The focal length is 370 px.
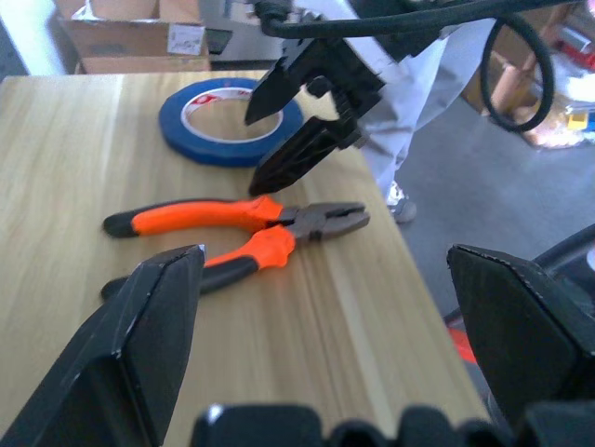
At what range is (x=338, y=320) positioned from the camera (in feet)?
0.643

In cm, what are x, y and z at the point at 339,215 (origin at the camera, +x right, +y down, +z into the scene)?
(2.8, -0.6, 23.7)

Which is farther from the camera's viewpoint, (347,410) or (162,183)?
(162,183)

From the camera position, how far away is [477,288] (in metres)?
0.089

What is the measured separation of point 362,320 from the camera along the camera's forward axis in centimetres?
19.9

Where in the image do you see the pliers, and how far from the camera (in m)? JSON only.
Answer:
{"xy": [271, 246], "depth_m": 0.208}

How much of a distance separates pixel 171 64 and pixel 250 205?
941mm

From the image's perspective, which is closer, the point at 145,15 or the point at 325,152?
the point at 325,152

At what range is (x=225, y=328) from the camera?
0.610 feet

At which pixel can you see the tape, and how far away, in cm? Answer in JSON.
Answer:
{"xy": [223, 126], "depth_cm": 29.8}

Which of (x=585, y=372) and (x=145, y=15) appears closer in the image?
(x=585, y=372)

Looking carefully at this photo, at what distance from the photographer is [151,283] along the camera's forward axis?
72mm

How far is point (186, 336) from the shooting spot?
0.283 ft

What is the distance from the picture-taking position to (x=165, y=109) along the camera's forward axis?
29.1 centimetres

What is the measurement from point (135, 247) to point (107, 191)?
51mm

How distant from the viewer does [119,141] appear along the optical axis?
270mm

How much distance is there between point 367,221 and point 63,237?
0.605 ft

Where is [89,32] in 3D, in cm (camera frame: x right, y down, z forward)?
(-51.7, -48.5, 90.6)

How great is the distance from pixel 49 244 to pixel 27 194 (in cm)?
4.7
